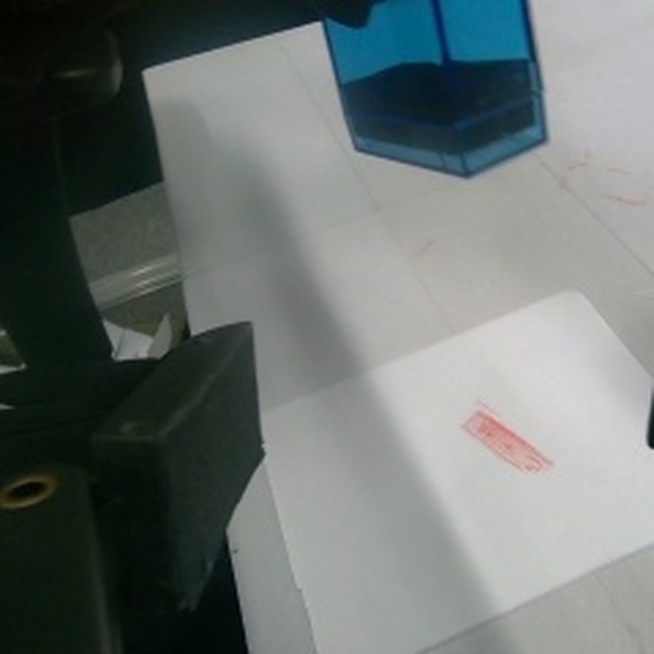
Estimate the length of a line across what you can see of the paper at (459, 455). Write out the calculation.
True size ≈ 10.3 cm
Edge pixels: (418, 352), (519, 604)
Size in pixels = √((519 - 418)² + (604 - 352)²) = 271 px
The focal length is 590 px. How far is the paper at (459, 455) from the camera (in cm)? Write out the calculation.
Distance from the camera = focal length × true size / size in pixels = 590 × 10.3 / 271 = 22.4 cm
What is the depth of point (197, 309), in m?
0.282
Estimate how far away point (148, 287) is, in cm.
128.4
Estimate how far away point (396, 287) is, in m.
0.274
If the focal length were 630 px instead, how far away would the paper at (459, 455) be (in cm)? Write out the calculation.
Distance from the camera = focal length × true size / size in pixels = 630 × 10.3 / 271 = 23.9 cm
